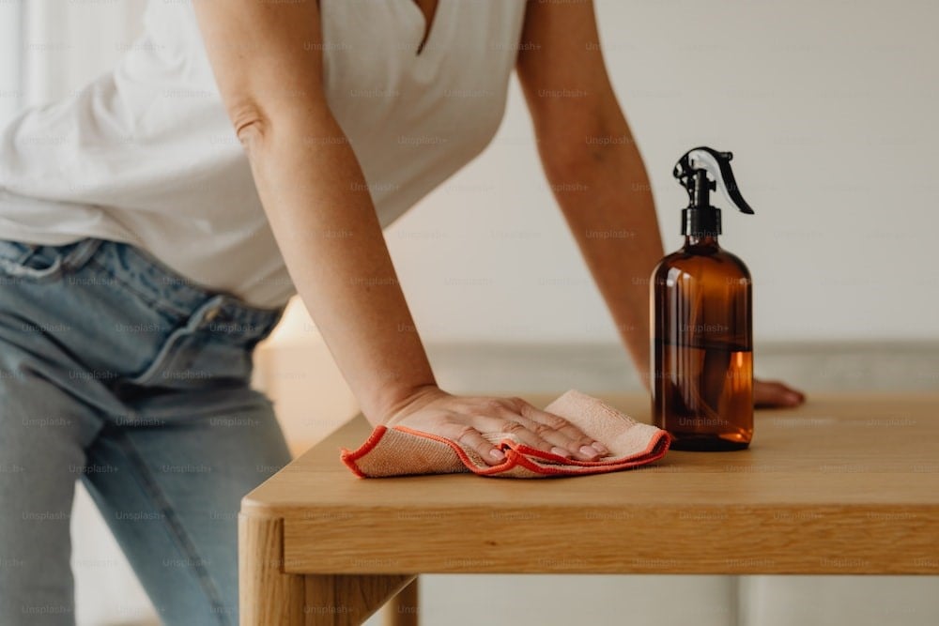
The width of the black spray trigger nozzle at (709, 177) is 67 millimeters.
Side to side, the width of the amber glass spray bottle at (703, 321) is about 75 millimeters.
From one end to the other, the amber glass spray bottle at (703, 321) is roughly 228 millimeters.
